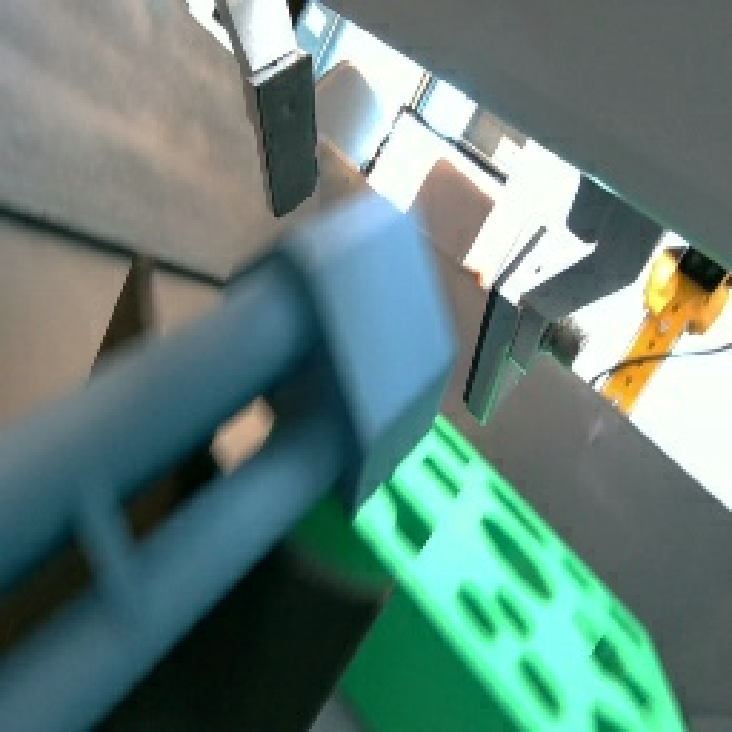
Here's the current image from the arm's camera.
Depth-wise, the spot at <464, 298> or the spot at <690, 421>: which comes first?
Answer: It's the spot at <464, 298>.
Of the two, the spot at <510, 496> and the spot at <461, 213>, which is closest to the camera?
Answer: The spot at <510, 496>, I think.
Along the viewing direction, how far away is the spot at <104, 258>?
Answer: Depth: 31.9 centimeters.
Please tell me the depth of the spot at <230, 501> as seen from the camera.
Answer: It's 10.6 centimeters away.
Give the 3D distance separating the spot at <393, 427> and the spot at <230, 501>.
Answer: I get 4.5 centimeters.
Tell me the distance from the camera to the spot at <393, 427>.
Answer: About 12.4 centimeters from the camera.
